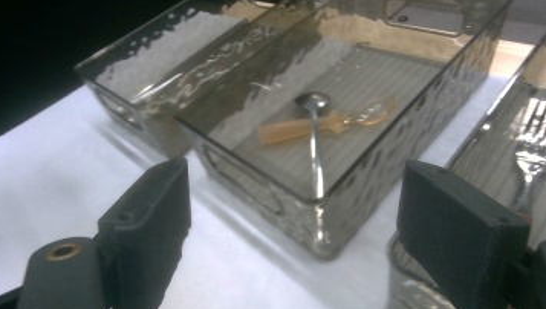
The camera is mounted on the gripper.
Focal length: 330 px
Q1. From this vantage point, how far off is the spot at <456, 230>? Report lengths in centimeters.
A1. It's about 7.6cm away.

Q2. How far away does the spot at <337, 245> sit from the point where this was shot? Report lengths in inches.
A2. 8.9in.

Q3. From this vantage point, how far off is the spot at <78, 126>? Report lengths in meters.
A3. Somewhere near 0.425m.

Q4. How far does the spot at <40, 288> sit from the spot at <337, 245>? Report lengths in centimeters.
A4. Around 19.7cm, point to point.

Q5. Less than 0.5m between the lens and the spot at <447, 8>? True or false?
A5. true

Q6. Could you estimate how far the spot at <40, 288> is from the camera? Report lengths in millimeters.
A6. The camera is 53mm from the spot at <40, 288>.

